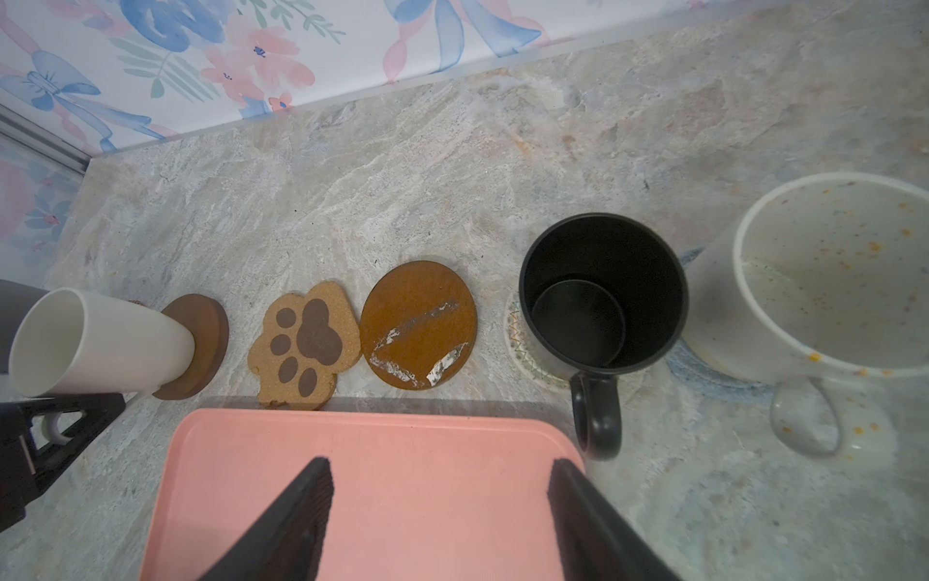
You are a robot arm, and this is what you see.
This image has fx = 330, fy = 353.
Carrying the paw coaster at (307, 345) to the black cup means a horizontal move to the right in the frame.
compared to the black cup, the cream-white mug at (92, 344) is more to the left in this shot.
